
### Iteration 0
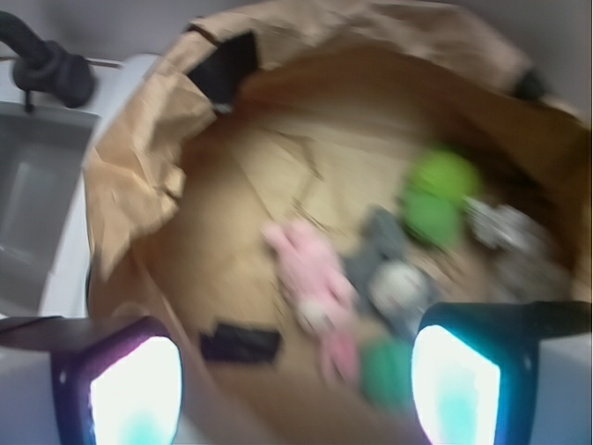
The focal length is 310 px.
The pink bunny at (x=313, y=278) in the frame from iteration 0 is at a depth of 7.5 inches.
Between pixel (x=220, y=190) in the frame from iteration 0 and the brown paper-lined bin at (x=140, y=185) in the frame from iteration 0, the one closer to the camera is the brown paper-lined bin at (x=140, y=185) in the frame from iteration 0.

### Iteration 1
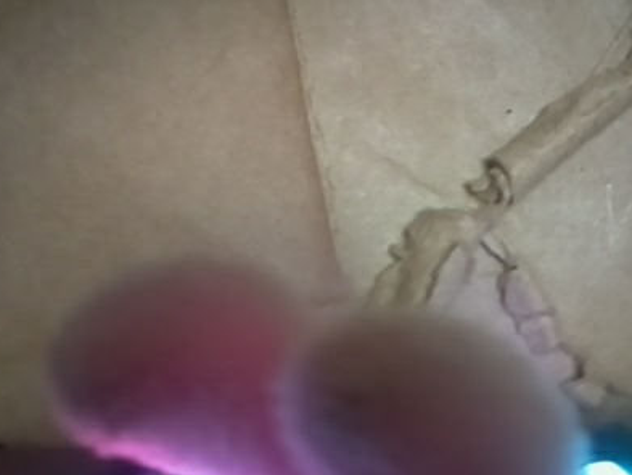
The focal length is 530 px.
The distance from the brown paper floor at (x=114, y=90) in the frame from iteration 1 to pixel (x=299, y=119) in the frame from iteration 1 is 1.2 inches.
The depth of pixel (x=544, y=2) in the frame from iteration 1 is 3.5 inches.
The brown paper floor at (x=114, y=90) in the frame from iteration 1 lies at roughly 3.5 inches from the camera.
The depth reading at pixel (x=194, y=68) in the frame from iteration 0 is 5.5 inches.
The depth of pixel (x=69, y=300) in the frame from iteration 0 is 9.0 inches.
